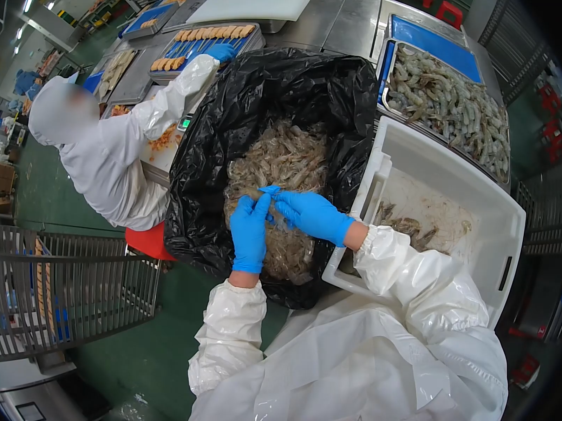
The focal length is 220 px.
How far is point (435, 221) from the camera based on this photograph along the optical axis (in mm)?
572

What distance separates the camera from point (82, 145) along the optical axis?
1.334 feet

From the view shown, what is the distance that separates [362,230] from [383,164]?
20.7 centimetres

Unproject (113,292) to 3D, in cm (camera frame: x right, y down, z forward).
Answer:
(-95.2, 48.5, 89.9)

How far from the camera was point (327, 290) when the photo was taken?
0.462 metres

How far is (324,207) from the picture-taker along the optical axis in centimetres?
34.5

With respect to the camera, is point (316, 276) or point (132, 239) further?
point (132, 239)

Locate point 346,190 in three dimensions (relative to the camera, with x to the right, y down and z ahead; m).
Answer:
(0.133, -0.039, 0.426)

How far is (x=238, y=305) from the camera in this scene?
1.037ft

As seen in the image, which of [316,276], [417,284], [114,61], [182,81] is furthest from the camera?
[114,61]

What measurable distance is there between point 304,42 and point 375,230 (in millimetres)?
933

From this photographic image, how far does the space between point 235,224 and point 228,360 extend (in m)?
0.230

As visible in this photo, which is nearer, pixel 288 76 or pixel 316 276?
pixel 316 276

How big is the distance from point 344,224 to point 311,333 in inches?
6.69

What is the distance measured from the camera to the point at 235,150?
22.93 inches

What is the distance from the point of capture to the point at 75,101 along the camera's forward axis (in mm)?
350

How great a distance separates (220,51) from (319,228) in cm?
71.6

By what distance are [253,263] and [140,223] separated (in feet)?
2.406

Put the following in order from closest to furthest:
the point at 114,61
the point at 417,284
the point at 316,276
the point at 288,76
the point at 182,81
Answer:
the point at 417,284, the point at 316,276, the point at 288,76, the point at 182,81, the point at 114,61

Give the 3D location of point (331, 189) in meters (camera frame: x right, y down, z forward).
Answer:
(0.106, -0.044, 0.445)

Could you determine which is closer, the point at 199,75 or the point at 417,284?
the point at 417,284

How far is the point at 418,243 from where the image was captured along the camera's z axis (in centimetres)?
55.7

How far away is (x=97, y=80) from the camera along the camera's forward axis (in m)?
0.995
